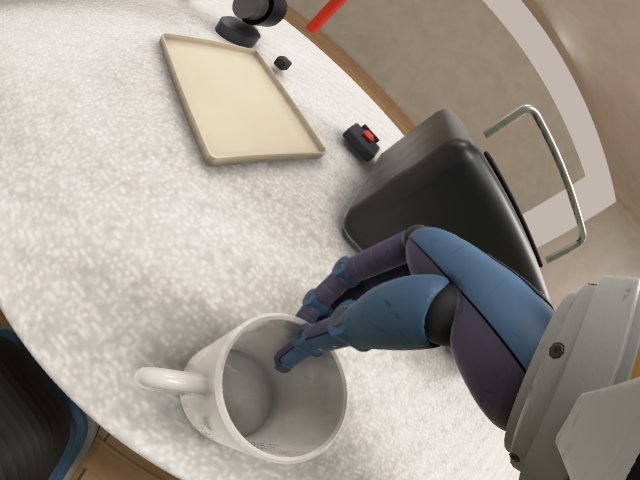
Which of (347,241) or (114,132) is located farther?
(347,241)

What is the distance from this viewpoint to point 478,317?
63 mm

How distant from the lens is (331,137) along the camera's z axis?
19.77 inches

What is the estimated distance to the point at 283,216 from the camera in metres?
0.319

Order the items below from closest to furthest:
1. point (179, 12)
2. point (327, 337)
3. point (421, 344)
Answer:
point (421, 344)
point (327, 337)
point (179, 12)

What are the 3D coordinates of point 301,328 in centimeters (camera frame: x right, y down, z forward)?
(-1.1, 5.5, 15.6)

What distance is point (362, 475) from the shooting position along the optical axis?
213mm

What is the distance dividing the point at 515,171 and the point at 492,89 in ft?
6.717

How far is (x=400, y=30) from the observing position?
166.69 inches

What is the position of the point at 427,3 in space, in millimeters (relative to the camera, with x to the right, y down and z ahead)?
(2273, -5000, 3612)

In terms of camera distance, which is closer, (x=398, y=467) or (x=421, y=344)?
(x=421, y=344)

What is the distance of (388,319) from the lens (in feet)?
0.296

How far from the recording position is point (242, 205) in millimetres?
284

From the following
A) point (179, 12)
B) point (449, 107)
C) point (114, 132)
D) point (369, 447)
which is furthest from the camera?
point (449, 107)

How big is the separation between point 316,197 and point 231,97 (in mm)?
207

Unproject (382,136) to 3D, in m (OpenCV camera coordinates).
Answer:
(0.187, -0.310, 0.730)

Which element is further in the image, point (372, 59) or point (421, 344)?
point (372, 59)

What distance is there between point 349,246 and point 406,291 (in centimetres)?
29.1

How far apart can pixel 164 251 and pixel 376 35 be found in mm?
6395

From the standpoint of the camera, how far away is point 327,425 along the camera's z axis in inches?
5.40

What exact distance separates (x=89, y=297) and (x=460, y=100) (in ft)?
21.061

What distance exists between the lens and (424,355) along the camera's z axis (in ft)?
1.268

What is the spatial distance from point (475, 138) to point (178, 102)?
6.435 m
